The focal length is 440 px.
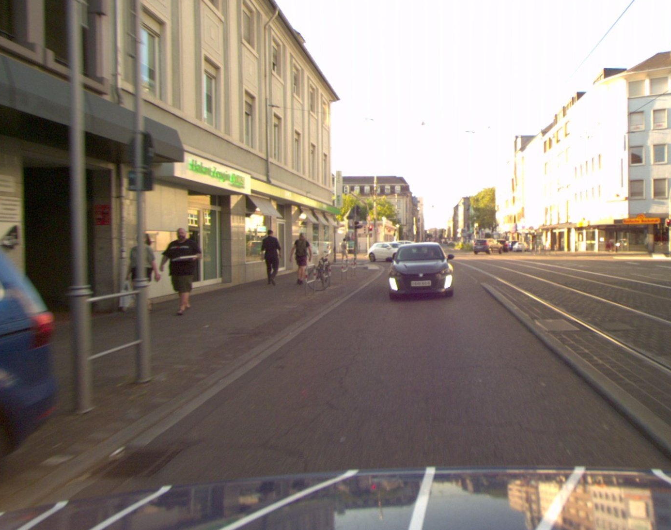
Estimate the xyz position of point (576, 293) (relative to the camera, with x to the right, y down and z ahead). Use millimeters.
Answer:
(6889, 835, 11469)

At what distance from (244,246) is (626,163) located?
35373 millimetres

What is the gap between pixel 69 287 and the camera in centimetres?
447

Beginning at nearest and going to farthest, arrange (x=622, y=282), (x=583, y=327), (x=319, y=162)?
(x=583, y=327), (x=622, y=282), (x=319, y=162)

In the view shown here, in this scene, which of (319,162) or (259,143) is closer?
(259,143)

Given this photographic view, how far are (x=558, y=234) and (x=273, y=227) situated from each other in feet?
151

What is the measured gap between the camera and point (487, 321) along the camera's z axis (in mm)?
8362

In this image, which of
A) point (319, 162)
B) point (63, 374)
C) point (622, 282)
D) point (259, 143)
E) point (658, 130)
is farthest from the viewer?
point (658, 130)

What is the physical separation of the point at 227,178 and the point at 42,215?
14.9ft

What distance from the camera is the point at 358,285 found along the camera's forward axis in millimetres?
16301

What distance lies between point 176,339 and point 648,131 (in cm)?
4139

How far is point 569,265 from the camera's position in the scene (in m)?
21.7

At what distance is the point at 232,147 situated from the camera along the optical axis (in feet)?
51.6

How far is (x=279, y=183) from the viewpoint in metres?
20.2

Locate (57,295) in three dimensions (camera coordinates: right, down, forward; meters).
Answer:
(-2.27, 0.25, 4.39)

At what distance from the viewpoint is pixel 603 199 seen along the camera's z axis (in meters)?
36.9

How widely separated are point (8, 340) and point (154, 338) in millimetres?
5471

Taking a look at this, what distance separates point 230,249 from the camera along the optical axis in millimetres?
15656

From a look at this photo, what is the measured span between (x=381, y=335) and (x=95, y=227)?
6426mm

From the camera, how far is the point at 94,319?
477cm

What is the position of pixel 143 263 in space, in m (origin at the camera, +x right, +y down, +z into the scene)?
(-3.64, -0.06, 9.85)

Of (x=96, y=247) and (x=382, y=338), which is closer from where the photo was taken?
(x=382, y=338)
